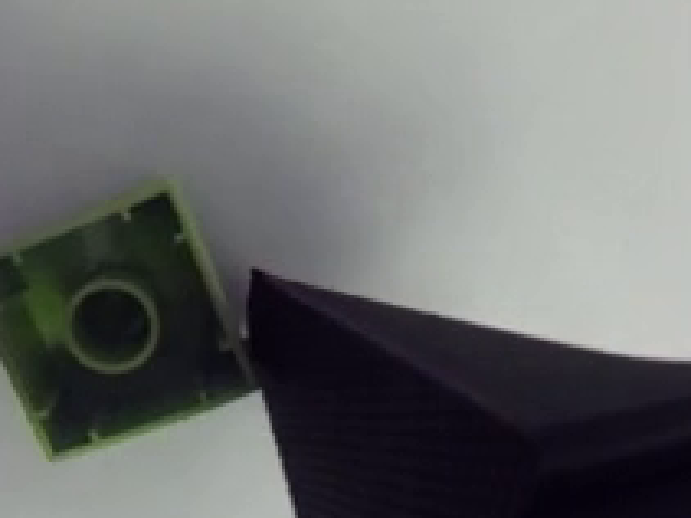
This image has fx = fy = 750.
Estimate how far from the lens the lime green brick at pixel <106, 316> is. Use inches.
4.5 in
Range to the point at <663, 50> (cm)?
13.3 cm
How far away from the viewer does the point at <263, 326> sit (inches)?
4.7 in
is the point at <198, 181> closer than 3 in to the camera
no
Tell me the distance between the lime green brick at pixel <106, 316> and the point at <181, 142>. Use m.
0.030 m
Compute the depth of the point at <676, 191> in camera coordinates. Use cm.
13.7 cm
